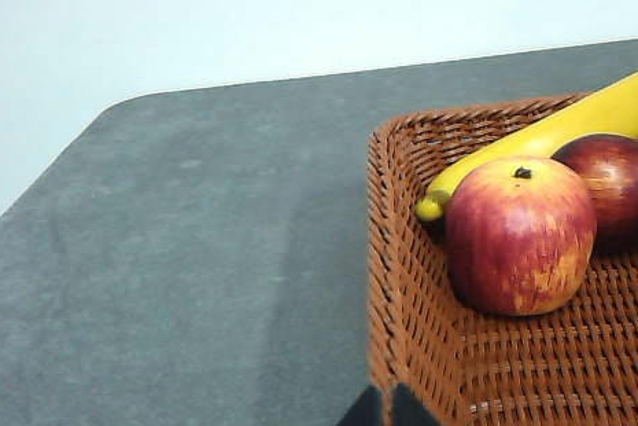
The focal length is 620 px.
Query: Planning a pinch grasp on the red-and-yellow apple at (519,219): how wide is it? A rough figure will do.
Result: 7 centimeters.
